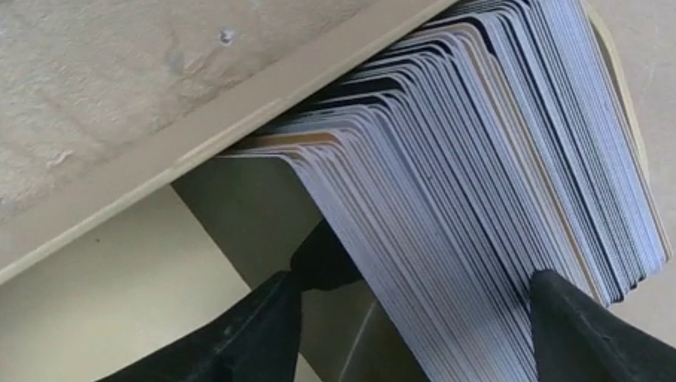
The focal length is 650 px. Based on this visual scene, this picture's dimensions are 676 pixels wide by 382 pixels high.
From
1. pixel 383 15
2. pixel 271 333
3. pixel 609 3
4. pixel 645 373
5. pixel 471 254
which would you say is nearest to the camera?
pixel 645 373

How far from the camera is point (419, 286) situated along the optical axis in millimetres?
134

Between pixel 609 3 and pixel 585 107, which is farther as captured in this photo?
pixel 609 3

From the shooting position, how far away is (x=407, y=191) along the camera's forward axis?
0.427ft

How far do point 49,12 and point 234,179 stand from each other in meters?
0.06

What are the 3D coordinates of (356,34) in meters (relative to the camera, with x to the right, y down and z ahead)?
(0.005, -0.037, 0.156)

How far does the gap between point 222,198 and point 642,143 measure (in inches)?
6.36

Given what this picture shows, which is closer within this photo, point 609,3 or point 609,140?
point 609,140

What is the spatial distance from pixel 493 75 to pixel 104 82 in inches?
3.45

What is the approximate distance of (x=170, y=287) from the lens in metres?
0.17

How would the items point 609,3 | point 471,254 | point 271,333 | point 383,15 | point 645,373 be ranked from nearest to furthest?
point 645,373, point 271,333, point 471,254, point 383,15, point 609,3

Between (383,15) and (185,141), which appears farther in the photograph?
(383,15)

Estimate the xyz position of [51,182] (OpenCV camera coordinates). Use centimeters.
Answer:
(-6.4, -0.2, 15.5)

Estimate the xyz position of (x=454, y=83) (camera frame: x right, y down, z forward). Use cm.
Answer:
(2.4, -2.2, 13.1)

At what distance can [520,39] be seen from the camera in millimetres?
136

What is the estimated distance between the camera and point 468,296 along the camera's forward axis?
0.14 m

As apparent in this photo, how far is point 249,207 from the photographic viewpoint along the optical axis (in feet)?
0.47

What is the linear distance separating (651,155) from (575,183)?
0.353 ft

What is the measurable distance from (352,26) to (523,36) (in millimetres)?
47

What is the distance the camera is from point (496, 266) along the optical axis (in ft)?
0.46

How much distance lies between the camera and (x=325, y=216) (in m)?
0.12

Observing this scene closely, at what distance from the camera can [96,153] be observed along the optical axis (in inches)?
6.19

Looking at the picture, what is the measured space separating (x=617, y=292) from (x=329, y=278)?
75 mm
